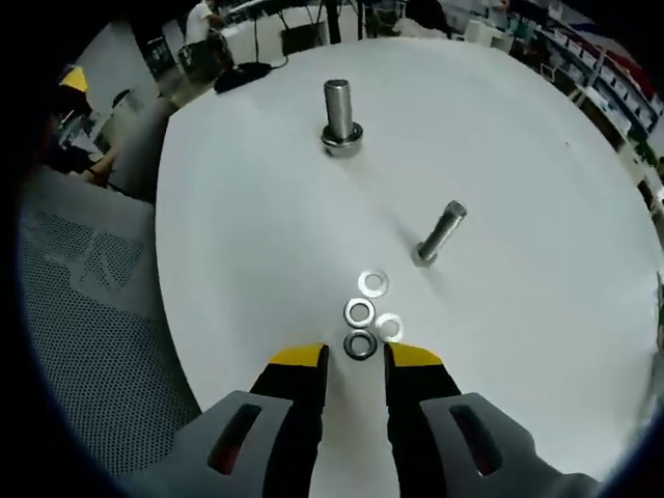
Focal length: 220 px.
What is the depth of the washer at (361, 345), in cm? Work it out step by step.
Real size ≈ 2.0 cm
Endpoints: (343, 345), (377, 345)
Size in pixels = 377 - 343 = 34 px
Depth = focal length * real size / size in pixels = 220 * 2.0 / 34 = 12.9 cm
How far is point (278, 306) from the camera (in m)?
0.131
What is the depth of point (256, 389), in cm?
6.2
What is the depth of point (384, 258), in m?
0.140
